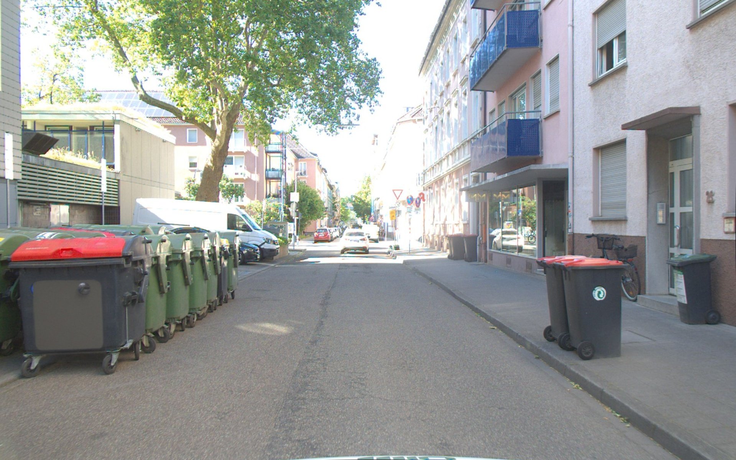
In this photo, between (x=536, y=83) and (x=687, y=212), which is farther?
(x=536, y=83)

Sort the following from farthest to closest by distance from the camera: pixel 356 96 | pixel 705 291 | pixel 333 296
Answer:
pixel 356 96 → pixel 333 296 → pixel 705 291

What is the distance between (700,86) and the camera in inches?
361

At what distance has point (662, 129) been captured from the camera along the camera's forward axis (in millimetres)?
10100

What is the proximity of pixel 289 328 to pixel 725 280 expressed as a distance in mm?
6373

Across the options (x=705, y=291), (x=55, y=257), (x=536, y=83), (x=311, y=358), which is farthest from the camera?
(x=536, y=83)

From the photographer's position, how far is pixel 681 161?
10176mm

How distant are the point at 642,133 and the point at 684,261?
10.6 feet

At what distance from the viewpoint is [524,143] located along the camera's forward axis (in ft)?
54.9

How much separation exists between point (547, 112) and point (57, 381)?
13.5m

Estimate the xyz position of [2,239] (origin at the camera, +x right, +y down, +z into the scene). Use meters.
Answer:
(-4.16, 0.14, 6.93)

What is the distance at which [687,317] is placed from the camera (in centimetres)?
881

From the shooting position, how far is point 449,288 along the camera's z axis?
50.2 ft

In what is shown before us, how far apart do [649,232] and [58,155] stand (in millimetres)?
27165

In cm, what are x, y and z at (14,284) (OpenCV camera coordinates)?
(-410, 63, 707)

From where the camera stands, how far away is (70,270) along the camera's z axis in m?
6.65

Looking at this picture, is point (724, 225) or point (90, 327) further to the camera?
point (724, 225)

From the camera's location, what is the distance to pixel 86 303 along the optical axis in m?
6.68

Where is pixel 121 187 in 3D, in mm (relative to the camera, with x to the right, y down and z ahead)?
(-13435, -1966, 32942)

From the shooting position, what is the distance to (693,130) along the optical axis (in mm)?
9336

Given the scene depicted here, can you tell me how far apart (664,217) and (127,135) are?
98.4 ft

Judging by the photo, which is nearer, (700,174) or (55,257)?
(55,257)

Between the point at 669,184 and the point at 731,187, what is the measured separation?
2.05 m
